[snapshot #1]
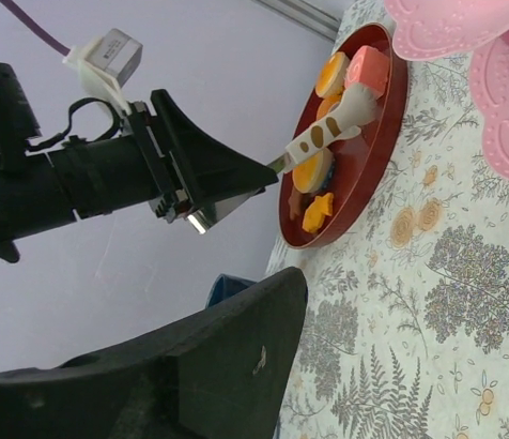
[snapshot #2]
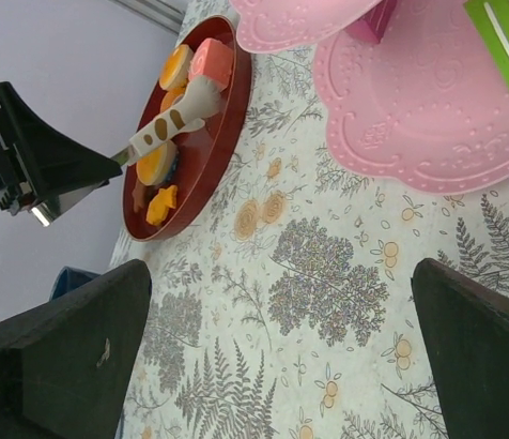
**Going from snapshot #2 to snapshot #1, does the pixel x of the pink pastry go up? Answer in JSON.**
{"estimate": "yes"}

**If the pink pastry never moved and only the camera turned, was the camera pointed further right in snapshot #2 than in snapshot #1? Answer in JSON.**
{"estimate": "yes"}

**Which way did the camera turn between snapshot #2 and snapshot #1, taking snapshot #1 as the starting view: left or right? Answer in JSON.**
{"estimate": "right"}

